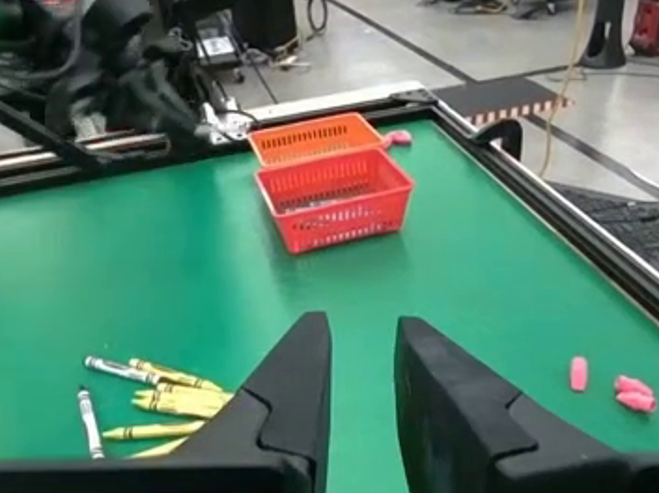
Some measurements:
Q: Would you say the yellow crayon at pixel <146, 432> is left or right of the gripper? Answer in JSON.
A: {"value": "left"}
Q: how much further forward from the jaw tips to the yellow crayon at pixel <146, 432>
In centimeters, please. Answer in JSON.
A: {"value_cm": 27.7}
